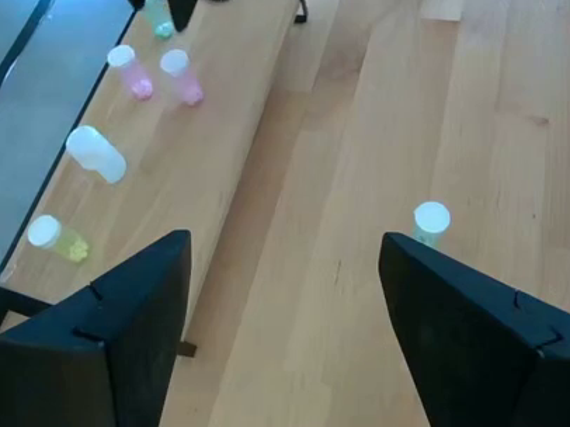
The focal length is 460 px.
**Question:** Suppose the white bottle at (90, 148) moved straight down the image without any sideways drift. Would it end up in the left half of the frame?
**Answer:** yes

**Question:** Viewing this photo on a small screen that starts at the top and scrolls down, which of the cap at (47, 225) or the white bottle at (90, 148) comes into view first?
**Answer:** the white bottle

